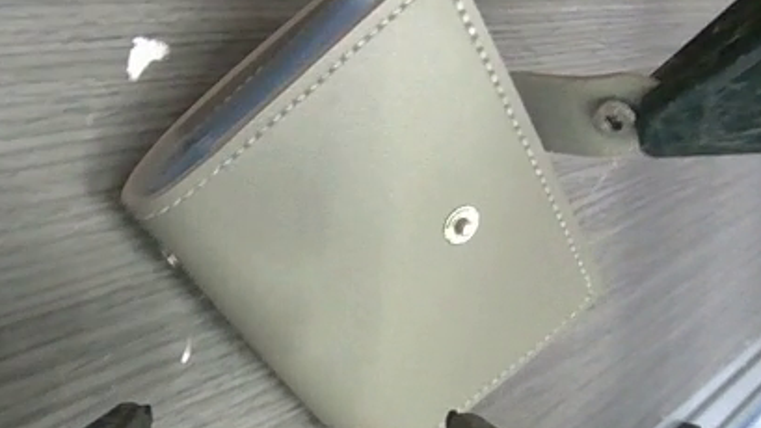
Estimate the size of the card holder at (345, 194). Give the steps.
Physical span ~ 7.8 cm
Edge pixels: (243, 335), (517, 95)
Span in the image = sqrt((517 - 243)**2 + (335 - 95)**2) = 364 px
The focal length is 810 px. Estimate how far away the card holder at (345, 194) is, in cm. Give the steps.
Distance = focal length * physical span / span in the image = 810 * 7.8 / 364 = 17.4 cm
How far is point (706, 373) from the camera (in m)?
0.463
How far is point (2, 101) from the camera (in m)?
0.137
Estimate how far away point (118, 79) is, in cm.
15.1
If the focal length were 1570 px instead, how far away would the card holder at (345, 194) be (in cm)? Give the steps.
Distance = focal length * physical span / span in the image = 1570 * 7.8 / 364 = 33.6 cm
